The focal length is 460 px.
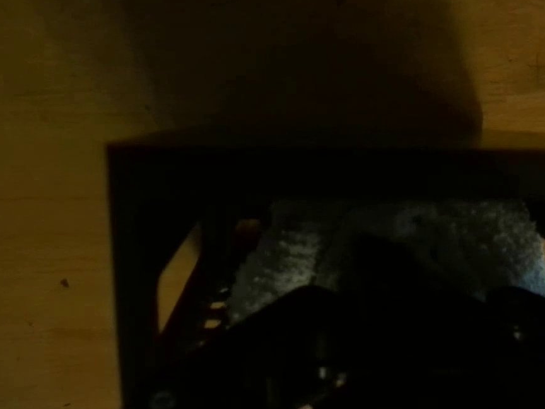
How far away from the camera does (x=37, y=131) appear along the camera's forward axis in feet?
0.708

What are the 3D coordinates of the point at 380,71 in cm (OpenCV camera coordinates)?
(5.0, -6.1, 20.9)

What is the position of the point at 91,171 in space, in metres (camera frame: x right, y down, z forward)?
(-0.083, -0.015, 0.220)

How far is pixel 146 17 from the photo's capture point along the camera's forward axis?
0.205 metres

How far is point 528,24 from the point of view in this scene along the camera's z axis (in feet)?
0.669

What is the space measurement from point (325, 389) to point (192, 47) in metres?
0.155

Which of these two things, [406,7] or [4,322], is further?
[4,322]

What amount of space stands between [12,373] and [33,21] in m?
0.171

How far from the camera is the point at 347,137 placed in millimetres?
215

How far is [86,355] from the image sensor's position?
9.43 inches

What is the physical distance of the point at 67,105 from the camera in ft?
0.700

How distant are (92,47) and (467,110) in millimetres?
172

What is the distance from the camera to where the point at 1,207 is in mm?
224

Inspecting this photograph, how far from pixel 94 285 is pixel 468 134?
19.5 cm

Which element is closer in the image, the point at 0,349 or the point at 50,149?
the point at 50,149

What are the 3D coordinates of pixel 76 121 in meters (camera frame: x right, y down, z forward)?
(-0.089, -0.038, 0.215)

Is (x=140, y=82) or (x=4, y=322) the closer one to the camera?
(x=140, y=82)

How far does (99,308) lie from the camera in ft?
0.769

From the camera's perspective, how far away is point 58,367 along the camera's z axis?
0.241m

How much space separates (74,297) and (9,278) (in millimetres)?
31

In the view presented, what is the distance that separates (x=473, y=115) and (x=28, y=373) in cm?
25.4
